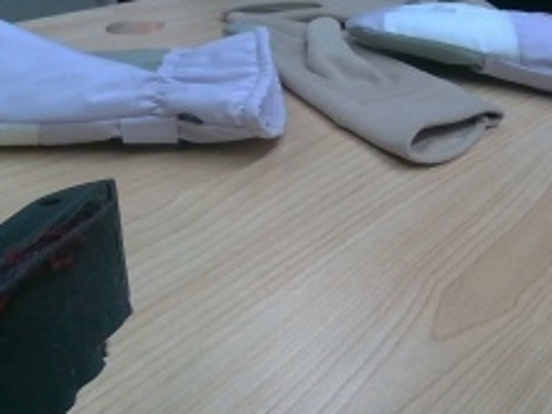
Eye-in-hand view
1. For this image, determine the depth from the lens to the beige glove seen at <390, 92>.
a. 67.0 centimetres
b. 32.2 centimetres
b.
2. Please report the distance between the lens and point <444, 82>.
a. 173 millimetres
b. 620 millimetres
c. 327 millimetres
c.
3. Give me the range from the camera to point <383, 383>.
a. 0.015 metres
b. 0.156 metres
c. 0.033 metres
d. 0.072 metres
b.
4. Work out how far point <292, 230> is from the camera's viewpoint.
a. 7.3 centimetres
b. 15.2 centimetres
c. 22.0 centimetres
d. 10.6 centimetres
c.
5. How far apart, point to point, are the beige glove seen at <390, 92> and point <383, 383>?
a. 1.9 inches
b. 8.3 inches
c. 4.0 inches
b.
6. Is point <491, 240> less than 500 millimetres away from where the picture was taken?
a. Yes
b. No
a.
